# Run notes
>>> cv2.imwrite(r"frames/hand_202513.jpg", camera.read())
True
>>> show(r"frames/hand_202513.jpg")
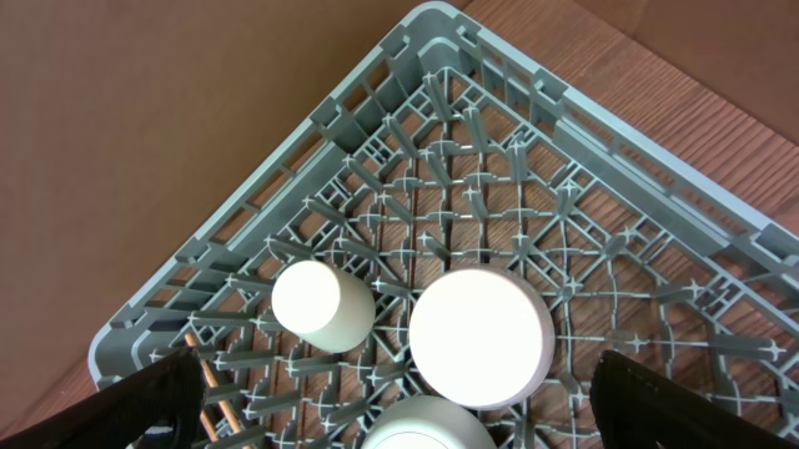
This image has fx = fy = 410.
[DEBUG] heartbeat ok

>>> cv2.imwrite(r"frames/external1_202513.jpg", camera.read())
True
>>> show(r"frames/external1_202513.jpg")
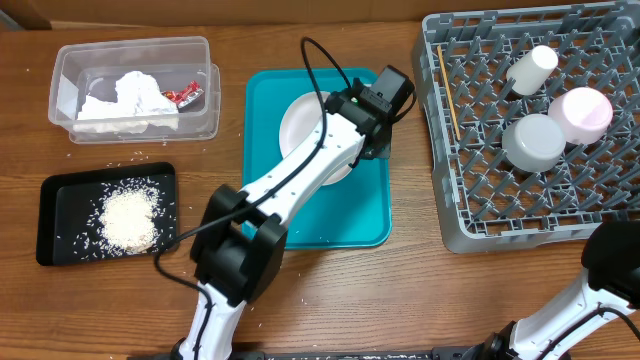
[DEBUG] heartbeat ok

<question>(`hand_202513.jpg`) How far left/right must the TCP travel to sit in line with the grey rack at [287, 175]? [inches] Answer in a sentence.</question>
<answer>The left/right gap between the gripper fingers and the grey rack at [287, 175] measures 4.4 in left.</answer>
